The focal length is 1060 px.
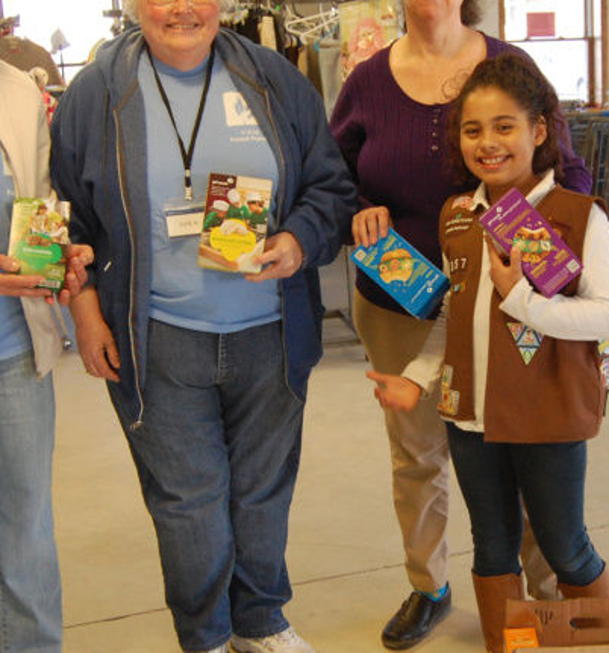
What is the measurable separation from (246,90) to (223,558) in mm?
978

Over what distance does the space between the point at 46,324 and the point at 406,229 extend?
2.56ft

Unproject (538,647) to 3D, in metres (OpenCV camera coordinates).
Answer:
(0.36, 0.49, 1.62)

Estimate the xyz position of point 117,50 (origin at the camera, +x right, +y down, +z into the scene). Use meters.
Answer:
(-0.37, -0.55, 2.10)

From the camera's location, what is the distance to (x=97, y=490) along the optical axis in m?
3.56

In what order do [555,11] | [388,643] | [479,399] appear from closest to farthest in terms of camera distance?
[479,399] → [388,643] → [555,11]

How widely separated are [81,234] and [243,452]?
1.87 ft

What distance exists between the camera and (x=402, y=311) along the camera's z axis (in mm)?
2325

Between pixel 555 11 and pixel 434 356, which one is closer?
pixel 434 356

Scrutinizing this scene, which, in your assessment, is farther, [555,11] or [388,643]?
[555,11]

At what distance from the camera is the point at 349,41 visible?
491 cm

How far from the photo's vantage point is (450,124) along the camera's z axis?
2032mm

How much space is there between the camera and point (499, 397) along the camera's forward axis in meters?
1.92

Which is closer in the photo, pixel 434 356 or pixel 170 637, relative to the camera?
pixel 434 356

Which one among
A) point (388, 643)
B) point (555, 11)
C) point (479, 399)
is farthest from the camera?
point (555, 11)

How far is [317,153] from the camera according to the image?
2.19 m

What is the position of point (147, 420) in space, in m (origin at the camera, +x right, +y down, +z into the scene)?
(-0.32, 0.19, 2.15)

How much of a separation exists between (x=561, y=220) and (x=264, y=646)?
117cm

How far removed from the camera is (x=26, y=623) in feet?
7.00

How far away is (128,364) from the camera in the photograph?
6.89ft

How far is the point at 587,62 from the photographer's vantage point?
11.4m

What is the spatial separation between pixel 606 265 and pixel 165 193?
82 centimetres

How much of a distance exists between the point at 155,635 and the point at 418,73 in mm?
1461
